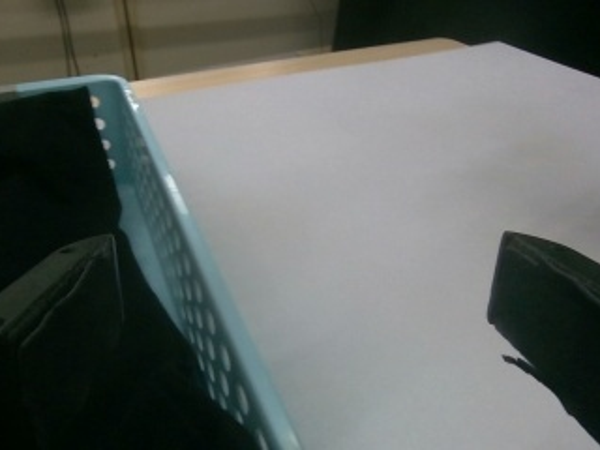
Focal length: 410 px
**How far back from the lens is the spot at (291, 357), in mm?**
216 mm.

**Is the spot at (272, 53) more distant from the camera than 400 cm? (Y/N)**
N.

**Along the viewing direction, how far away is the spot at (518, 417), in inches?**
8.1 in.

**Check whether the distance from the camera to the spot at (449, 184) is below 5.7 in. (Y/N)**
N.

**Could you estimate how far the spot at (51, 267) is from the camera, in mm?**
74 mm.

